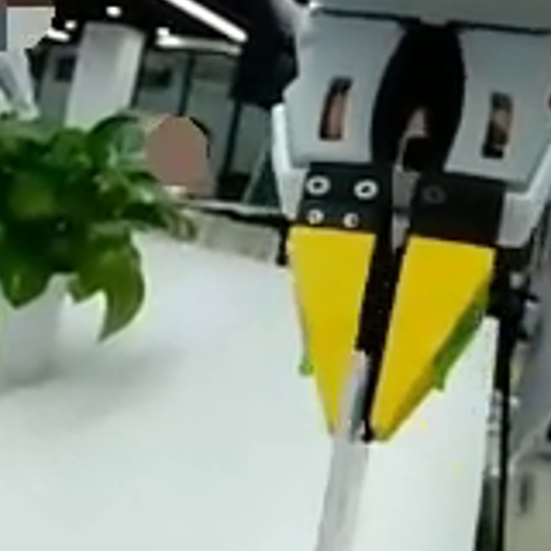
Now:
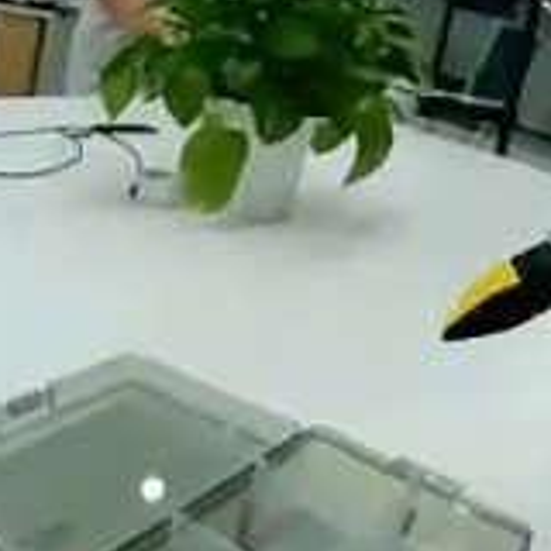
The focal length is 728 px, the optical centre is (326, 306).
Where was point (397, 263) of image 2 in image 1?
[159, 416]
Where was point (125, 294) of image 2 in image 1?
out of view
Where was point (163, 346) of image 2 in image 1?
out of view
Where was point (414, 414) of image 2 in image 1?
out of view
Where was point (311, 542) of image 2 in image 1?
out of view
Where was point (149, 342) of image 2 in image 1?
out of view
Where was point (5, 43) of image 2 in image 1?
out of view
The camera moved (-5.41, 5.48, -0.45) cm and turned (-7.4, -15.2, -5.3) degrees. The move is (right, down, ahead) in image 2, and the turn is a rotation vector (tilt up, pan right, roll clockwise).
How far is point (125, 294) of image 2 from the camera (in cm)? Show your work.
Same point in image 1: out of view, so can't triangulate
Depth by eye: about 53.7 cm
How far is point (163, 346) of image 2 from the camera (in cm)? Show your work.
Same point in image 1: out of view, so can't triangulate
Depth by eye: about 47.6 cm
